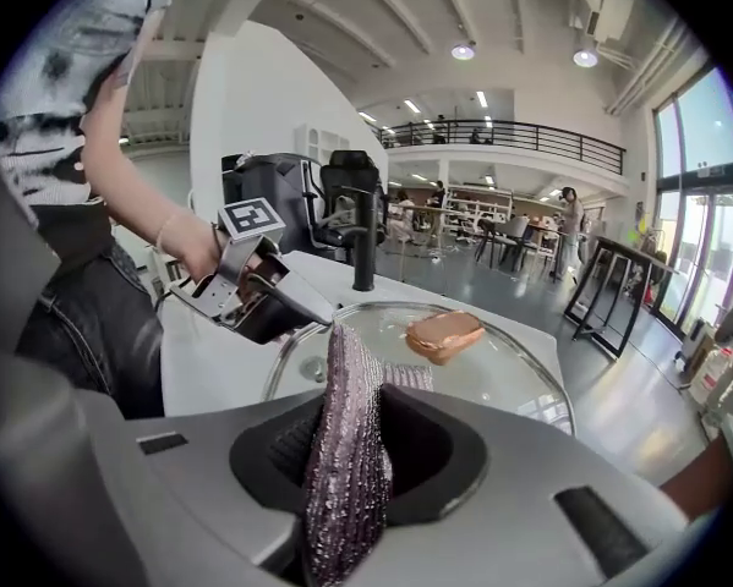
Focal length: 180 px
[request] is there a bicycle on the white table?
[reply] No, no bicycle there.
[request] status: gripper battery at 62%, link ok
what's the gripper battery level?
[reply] The gripper battery is at 62%.
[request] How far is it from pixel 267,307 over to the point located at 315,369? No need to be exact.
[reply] Just about 10 centimeters.
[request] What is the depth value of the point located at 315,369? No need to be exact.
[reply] 18 centimeters, roughly.
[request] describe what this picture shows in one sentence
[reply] A gripper holds a shiny purplish ribbed cloth over a white table with a round glass lid and a brown sponge-like block, while a person holds another gripper device nearby in a large open workspace.
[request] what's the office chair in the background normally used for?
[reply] It's for sitting on, usually at a desk.
